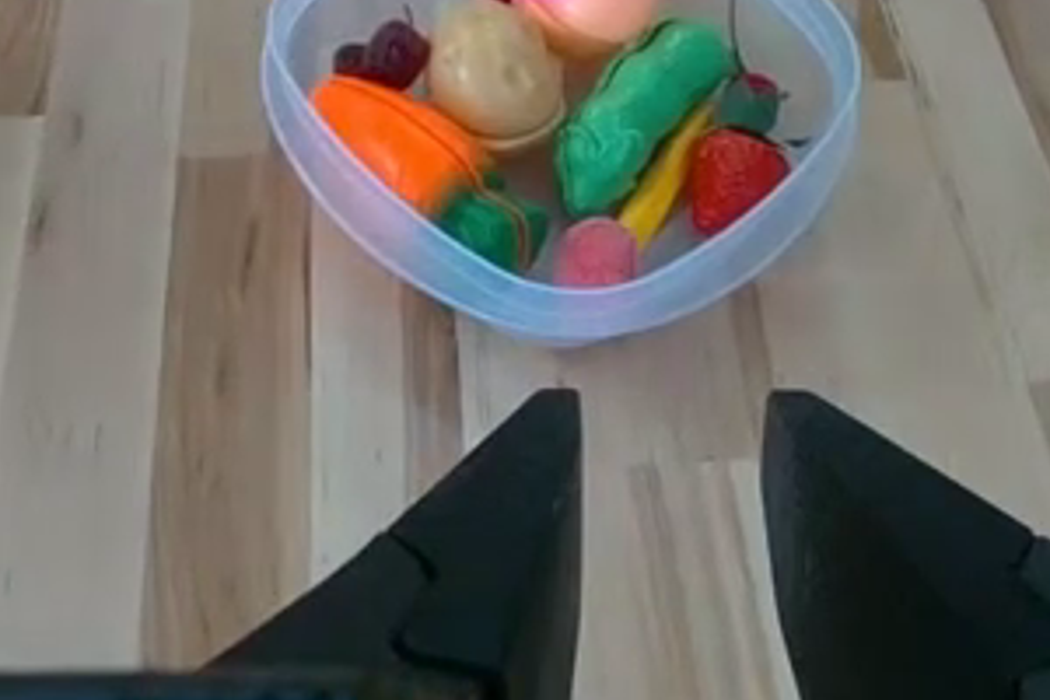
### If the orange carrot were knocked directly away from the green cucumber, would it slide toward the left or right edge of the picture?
left

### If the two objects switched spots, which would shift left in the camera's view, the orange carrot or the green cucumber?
the green cucumber

